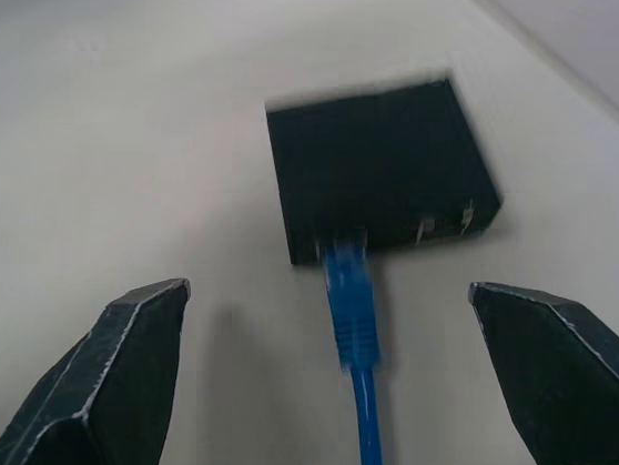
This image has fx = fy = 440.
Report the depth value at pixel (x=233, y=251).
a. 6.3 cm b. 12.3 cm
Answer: b
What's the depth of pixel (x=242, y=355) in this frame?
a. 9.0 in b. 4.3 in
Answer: b
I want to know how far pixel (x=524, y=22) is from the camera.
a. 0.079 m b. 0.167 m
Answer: b
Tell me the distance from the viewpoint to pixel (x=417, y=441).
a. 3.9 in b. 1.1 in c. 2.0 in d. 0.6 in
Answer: a
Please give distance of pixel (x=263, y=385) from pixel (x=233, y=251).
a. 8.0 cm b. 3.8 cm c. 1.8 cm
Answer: b
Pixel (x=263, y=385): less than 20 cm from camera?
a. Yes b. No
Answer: a
